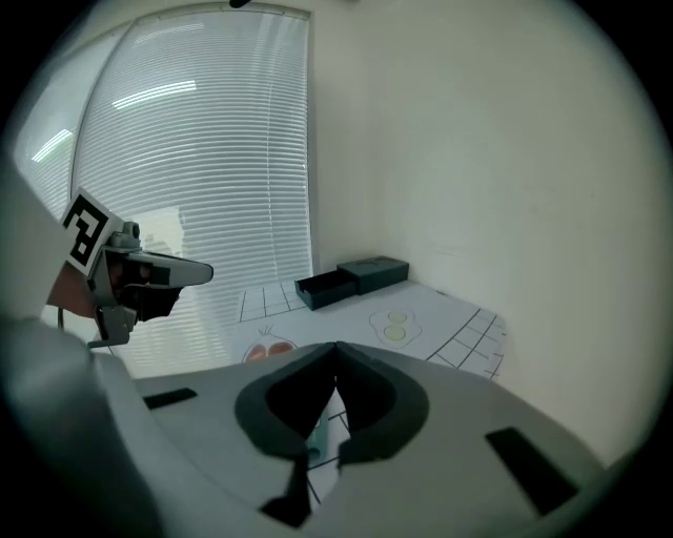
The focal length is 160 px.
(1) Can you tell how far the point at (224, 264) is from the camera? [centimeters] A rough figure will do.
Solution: 52 cm
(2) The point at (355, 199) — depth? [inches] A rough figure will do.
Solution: 26 in
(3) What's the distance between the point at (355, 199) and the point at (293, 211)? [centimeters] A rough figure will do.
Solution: 28 cm
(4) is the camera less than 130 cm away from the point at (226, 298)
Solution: yes
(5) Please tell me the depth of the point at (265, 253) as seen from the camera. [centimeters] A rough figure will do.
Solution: 59 cm
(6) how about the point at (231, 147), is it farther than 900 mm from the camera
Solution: no
